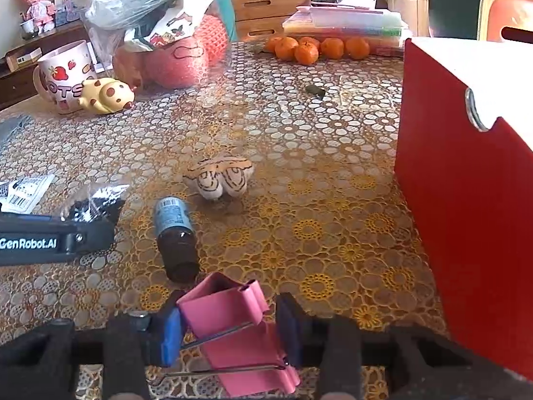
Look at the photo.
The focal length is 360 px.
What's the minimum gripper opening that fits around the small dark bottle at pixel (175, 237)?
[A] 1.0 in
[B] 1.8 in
[A] 1.0 in
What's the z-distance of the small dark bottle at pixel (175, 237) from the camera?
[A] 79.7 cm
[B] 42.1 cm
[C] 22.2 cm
[C] 22.2 cm
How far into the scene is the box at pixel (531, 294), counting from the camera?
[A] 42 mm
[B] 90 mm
[B] 90 mm
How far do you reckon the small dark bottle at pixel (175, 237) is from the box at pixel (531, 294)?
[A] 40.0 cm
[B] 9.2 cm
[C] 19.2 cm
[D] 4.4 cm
[C] 19.2 cm
